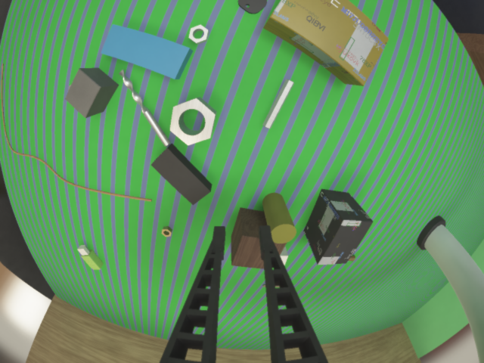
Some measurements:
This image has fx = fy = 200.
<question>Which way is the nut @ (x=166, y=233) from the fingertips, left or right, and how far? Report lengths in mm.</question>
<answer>102 millimeters left</answer>
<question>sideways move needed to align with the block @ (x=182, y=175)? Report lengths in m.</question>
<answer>0.060 meters left</answer>
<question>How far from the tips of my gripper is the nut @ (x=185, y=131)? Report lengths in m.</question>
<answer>~0.109 meters</answer>
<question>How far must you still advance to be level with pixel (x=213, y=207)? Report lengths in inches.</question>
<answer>~3.8 inches</answer>
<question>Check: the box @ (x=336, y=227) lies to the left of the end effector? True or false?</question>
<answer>false</answer>
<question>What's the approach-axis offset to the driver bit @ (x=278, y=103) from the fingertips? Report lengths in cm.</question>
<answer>~9.5 centimeters</answer>
